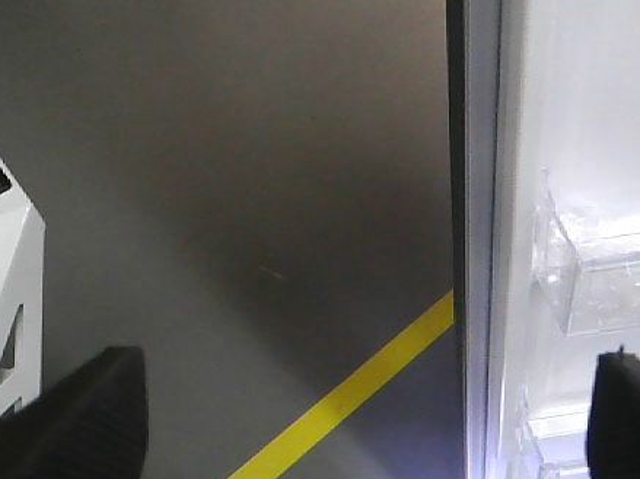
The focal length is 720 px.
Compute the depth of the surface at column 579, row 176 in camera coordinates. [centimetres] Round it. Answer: 40 cm
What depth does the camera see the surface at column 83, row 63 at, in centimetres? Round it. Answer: 214 cm
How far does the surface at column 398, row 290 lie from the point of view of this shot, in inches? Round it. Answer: 54 in
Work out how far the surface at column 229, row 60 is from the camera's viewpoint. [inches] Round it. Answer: 79 in
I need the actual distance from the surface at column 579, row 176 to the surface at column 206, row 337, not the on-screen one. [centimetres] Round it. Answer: 107 cm
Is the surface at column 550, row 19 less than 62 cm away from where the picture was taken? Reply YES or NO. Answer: YES
